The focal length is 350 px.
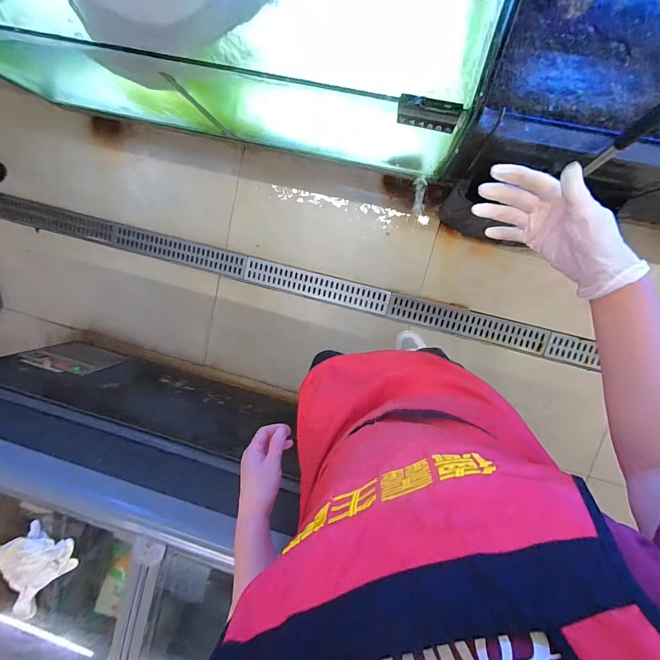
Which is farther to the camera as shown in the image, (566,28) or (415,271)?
(415,271)

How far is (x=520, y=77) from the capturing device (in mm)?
713

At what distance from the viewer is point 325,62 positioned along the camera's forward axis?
2.463 feet

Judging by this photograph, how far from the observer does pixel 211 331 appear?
145.1 cm

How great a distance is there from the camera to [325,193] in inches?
53.70

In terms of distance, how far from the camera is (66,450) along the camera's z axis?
0.823 m

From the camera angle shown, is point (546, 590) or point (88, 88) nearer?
point (546, 590)

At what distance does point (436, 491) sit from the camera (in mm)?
253

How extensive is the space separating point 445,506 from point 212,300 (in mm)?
1338

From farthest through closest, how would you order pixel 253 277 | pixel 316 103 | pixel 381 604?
pixel 253 277 > pixel 316 103 > pixel 381 604

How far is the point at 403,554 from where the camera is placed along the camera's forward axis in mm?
225

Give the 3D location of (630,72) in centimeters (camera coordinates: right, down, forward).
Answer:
(61.0, -52.3, 67.7)

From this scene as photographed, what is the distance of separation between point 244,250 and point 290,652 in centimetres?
132.5

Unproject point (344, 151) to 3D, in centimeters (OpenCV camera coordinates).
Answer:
(4.7, -57.6, 109.7)

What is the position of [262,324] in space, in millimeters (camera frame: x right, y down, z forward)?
(-290, -29, 1523)

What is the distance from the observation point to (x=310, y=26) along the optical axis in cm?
70.3

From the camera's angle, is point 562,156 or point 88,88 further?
point 88,88

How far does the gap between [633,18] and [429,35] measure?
0.394m

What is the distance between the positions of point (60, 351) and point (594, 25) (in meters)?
1.836

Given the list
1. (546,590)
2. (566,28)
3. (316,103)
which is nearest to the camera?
(546,590)

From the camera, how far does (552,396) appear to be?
1164 millimetres

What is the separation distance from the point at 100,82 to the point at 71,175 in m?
0.671

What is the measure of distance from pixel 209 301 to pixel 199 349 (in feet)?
0.654
